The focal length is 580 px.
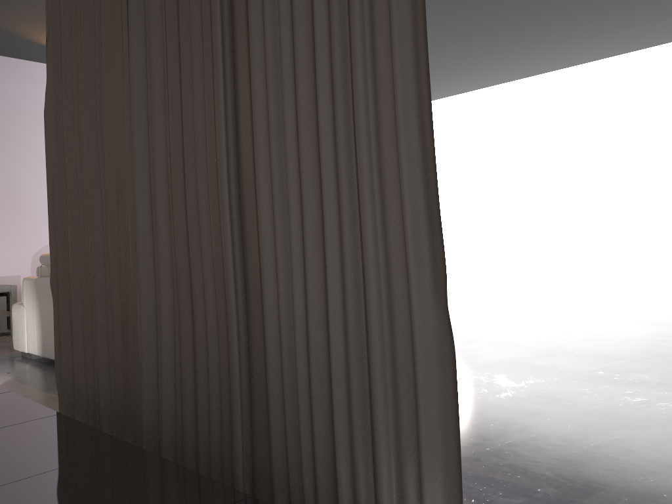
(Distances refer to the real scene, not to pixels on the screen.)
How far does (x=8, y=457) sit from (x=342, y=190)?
1163mm

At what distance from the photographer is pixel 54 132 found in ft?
7.65

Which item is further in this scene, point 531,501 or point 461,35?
point 461,35

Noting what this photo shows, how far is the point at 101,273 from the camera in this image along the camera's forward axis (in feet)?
6.84

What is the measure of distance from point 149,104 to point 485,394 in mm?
2216

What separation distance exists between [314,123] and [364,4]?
27 cm

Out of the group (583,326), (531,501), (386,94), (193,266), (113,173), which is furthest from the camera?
(583,326)

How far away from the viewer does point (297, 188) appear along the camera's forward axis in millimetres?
1341

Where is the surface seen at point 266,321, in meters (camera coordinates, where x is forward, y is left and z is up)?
(1.42, 0.17, -0.24)

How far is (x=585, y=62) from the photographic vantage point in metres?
7.51

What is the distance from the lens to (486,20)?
588cm

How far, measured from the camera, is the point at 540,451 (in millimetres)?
2207

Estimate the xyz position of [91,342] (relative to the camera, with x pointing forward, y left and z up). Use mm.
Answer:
(2146, 902, -439)

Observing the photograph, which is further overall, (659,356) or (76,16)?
(659,356)

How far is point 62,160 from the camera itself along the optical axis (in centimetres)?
233

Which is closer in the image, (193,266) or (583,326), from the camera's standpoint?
(193,266)

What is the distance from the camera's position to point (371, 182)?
1185mm

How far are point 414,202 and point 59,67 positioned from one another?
1867mm

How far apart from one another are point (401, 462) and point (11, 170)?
6.33m

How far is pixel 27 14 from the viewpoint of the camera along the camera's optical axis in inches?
205

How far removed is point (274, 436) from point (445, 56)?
6290 millimetres

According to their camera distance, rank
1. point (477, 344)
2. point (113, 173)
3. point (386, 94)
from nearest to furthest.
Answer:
point (386, 94)
point (113, 173)
point (477, 344)

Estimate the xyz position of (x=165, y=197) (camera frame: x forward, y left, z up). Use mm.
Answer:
(1796, 528, 79)
